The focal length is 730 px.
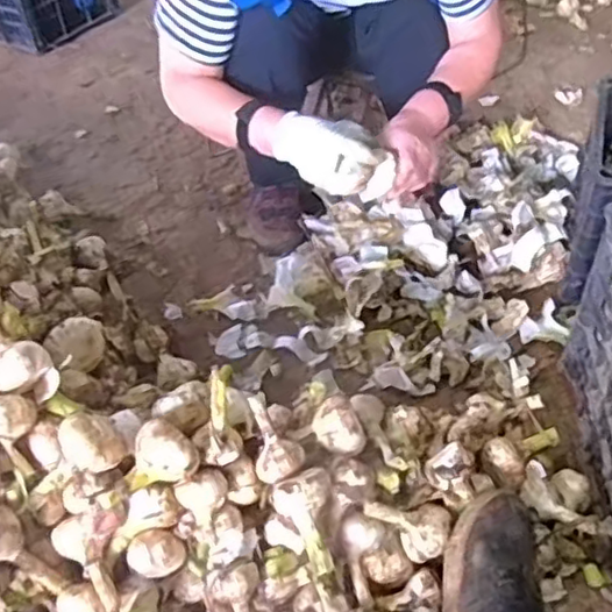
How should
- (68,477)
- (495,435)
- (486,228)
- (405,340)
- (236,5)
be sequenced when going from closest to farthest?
(68,477) < (495,435) < (236,5) < (405,340) < (486,228)

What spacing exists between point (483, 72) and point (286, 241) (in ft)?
1.27

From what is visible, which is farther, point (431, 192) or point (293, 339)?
point (431, 192)

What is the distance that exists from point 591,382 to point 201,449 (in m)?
0.47

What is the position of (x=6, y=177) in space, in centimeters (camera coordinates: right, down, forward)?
(-48.7, -21.0, 121.3)

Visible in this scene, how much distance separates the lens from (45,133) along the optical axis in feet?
4.70

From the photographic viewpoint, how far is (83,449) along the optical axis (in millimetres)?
657

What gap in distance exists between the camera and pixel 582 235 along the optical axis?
0.98 metres

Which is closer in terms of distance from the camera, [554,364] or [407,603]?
[407,603]

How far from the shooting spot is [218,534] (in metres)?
0.71

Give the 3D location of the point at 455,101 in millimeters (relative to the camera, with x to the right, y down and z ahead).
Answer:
(207, -283, 1000)

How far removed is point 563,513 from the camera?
767mm

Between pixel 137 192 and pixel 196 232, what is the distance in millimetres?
155

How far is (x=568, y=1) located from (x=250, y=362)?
4.166ft

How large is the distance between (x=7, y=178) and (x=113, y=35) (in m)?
0.71

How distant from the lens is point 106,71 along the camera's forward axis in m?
1.61

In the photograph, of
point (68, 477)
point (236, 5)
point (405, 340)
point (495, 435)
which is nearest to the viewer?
point (68, 477)

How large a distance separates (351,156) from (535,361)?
1.258 ft

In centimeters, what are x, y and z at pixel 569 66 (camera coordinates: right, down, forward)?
(56.9, -51.6, 154.7)

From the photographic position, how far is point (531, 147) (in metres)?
1.33

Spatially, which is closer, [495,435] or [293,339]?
[495,435]

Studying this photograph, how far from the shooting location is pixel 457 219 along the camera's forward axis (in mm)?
1167

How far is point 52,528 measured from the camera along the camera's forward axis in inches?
27.16
